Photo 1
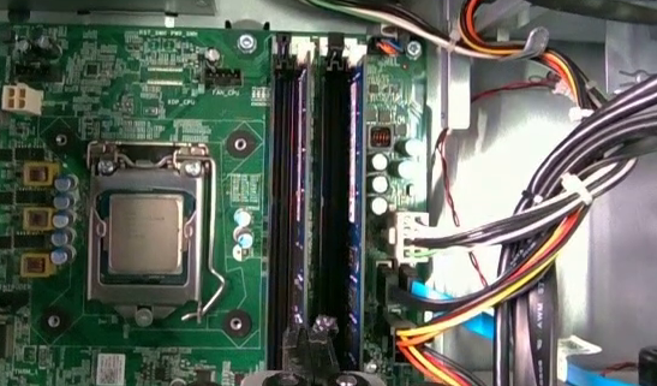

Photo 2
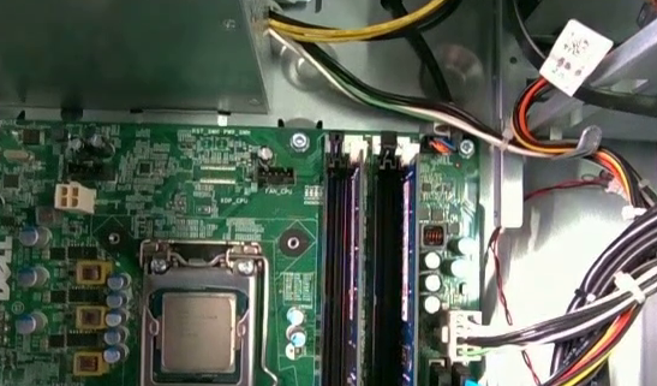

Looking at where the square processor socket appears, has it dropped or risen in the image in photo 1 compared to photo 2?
Risen.

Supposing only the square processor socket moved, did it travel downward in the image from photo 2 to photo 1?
No.

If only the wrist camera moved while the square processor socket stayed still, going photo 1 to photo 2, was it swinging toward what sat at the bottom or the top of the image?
The top.

